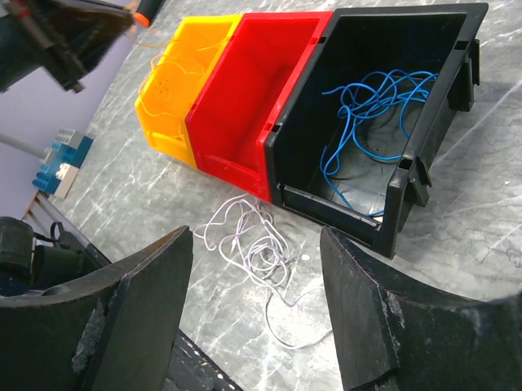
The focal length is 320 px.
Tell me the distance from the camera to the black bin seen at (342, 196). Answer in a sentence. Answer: The z-distance from the camera to the black bin seen at (342, 196) is 11.8in.
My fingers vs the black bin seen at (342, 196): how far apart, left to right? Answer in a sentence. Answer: Laterally, the black bin seen at (342, 196) lies away from the gripper tips by 2.9in right.
